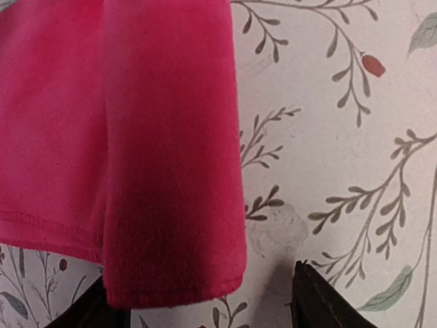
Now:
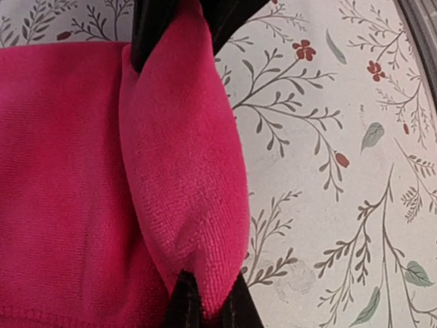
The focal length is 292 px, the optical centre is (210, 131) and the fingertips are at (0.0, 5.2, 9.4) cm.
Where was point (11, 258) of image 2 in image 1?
[17, 170]
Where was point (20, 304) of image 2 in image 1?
[20, 210]
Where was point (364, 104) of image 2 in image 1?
out of view
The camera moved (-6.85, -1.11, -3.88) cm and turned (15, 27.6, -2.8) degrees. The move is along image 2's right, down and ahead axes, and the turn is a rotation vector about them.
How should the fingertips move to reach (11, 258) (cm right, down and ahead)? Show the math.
Match in image 1: (17, 170)
Lens distortion: too large to triangulate
Estimated depth ≈ 9.9 cm
Right of the camera ≈ -8.7 cm
Down from the camera ≈ 5.5 cm
Offset = (right, down, depth) - fingertips = (-8.7, 5.5, 9.9) - (0.0, 5.2, 9.4) = (-8.7, 0.3, 0.5) cm
Between the fingers? no
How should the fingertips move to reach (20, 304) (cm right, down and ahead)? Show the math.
Match in image 1: (20, 210)
Lens distortion: too large to triangulate
Estimated depth ≈ 9.3 cm
Right of the camera ≈ -8.2 cm
Down from the camera ≈ 7.5 cm
Offset = (right, down, depth) - fingertips = (-8.2, 7.5, 9.3) - (0.0, 5.2, 9.4) = (-8.2, 2.3, -0.1) cm
Between the fingers? no
